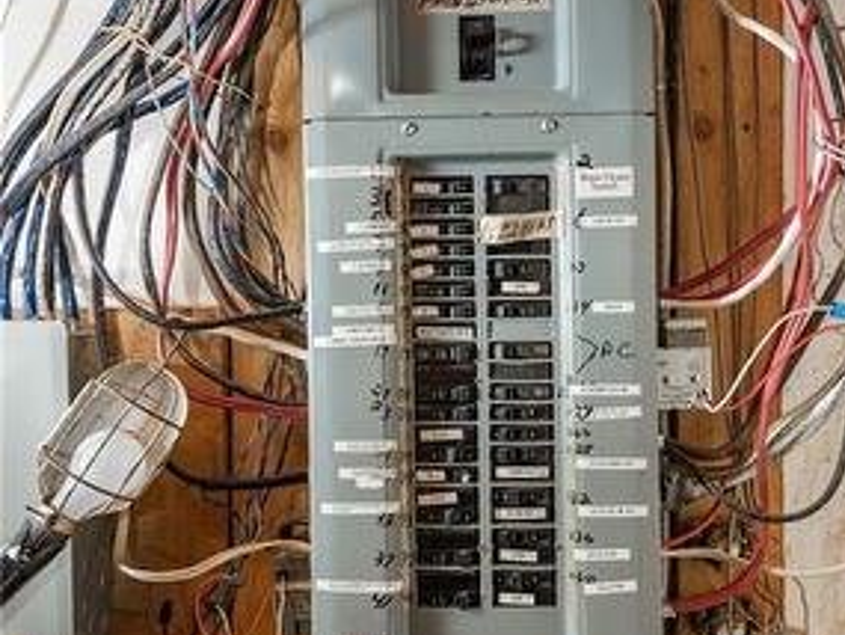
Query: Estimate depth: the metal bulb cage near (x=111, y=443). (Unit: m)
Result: 1.144 m
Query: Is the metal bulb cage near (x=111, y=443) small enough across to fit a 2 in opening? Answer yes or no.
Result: no
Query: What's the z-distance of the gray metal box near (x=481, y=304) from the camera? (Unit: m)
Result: 1.173 m
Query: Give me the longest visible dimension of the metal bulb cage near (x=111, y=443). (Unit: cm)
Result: 16.9 cm
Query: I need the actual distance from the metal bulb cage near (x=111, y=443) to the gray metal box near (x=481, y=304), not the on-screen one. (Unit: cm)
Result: 35.3 cm
